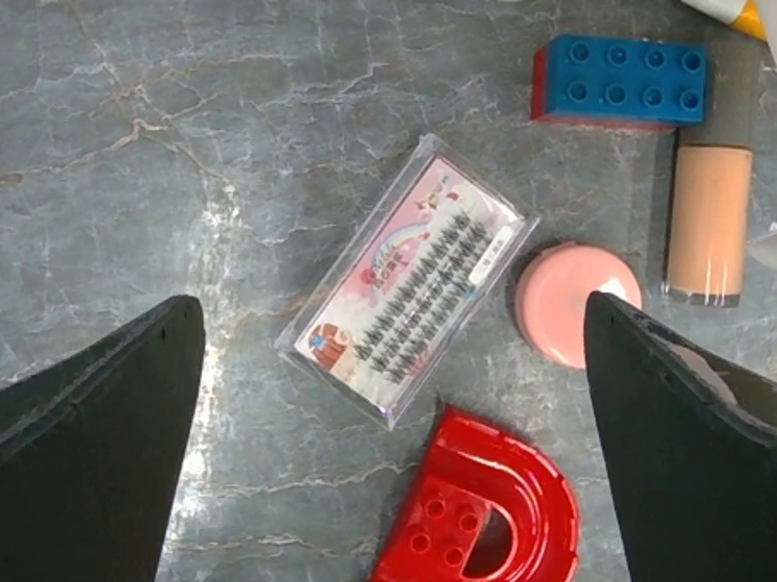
If I add a logo on one half, which half makes it overlap the pink disc, left or right?
=> Right.
If the frame stays fixed, which way must the picture move to put the pink disc in the centre, left or right?
=> Left.
